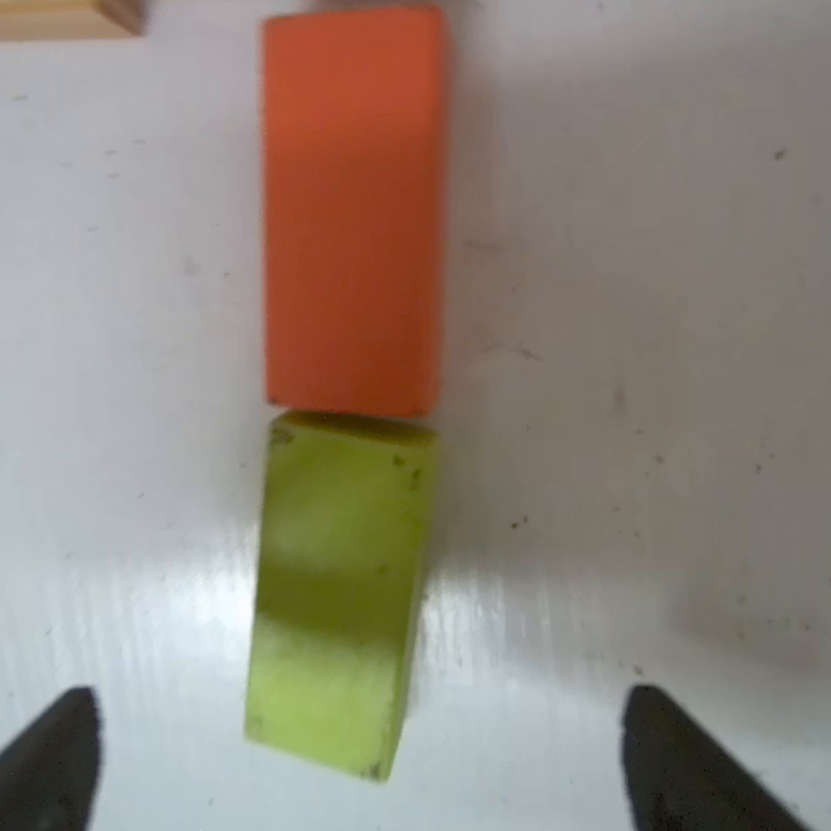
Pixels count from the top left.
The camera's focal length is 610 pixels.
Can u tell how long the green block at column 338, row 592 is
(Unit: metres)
about 0.06 m
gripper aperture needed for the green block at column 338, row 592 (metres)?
about 0.03 m
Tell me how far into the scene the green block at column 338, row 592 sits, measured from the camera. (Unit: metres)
about 0.11 m
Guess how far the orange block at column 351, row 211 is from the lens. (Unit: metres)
about 0.10 m
